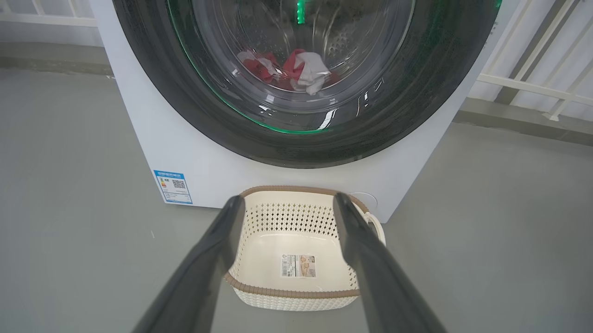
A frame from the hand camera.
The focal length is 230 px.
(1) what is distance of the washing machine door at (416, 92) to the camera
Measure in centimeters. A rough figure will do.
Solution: It's 34 centimeters away.
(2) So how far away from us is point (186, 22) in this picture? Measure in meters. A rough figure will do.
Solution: 0.32 meters.
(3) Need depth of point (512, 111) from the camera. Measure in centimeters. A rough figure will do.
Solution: The camera is 132 centimeters from point (512, 111).
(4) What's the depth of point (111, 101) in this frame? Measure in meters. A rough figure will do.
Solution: Looks like 0.98 meters.
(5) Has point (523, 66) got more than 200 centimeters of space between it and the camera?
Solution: no
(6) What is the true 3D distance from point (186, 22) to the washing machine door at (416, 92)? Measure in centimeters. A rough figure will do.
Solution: I'd say 35 centimeters.
